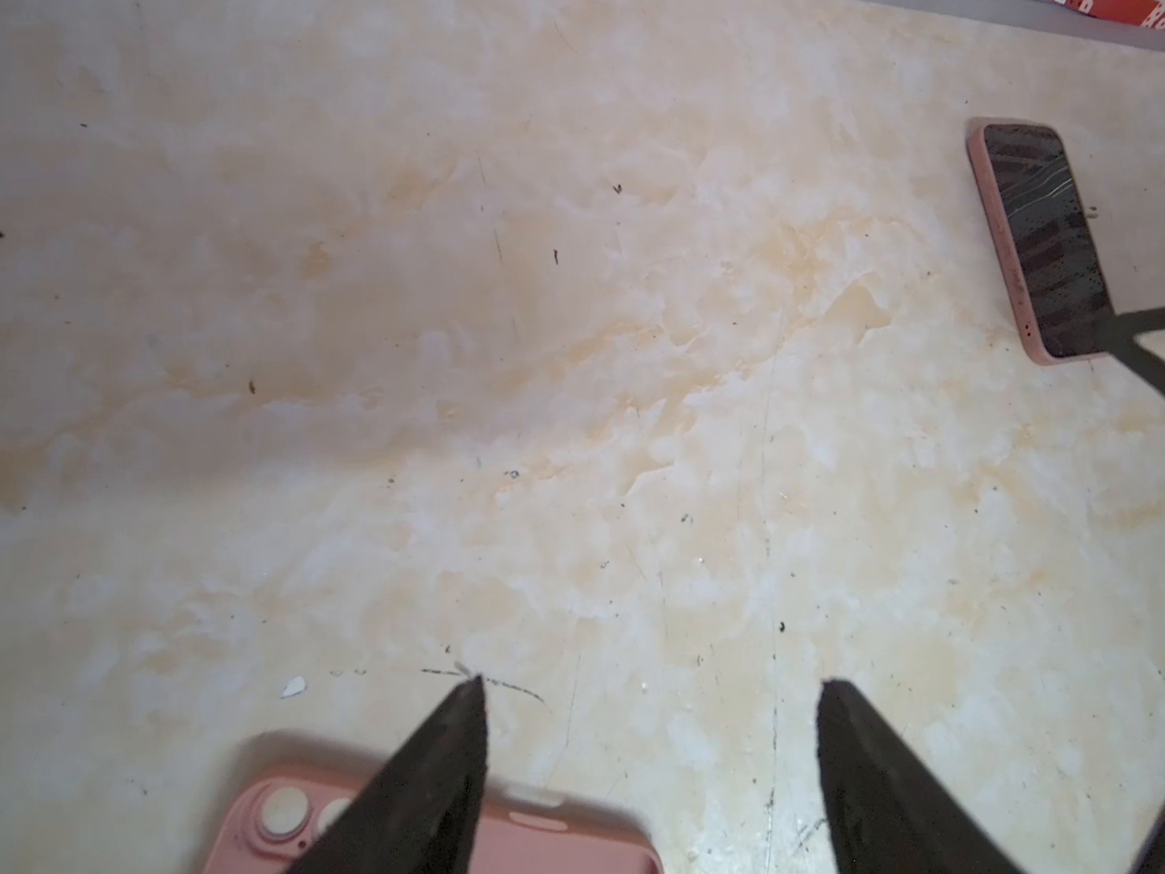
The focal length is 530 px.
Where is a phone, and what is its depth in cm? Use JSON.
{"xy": [1048, 257], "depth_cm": 32.9}
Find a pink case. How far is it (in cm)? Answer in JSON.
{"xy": [550, 841], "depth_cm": 19.9}
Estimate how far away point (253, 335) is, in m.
0.20
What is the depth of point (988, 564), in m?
0.28
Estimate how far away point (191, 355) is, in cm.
19.6
